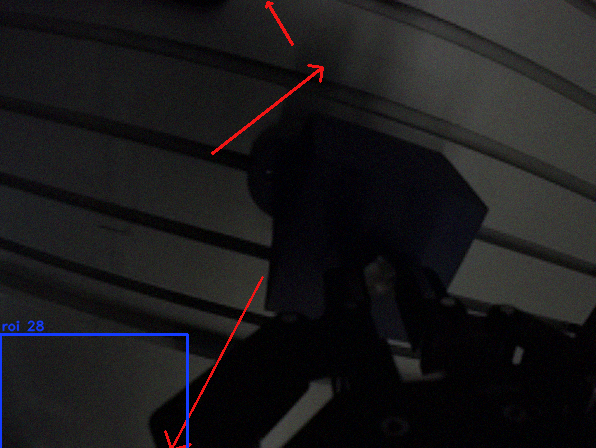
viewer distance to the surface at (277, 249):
19.9 centimetres
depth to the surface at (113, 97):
22.2 centimetres
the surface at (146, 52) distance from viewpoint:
21.2 centimetres
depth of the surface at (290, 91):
22.2 centimetres
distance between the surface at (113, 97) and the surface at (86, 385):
21.8 centimetres
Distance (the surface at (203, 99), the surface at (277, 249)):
8.8 centimetres
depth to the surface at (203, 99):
22.4 centimetres
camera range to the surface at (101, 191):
24.7 centimetres
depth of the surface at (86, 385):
30.7 centimetres
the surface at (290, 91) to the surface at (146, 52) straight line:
7.7 centimetres
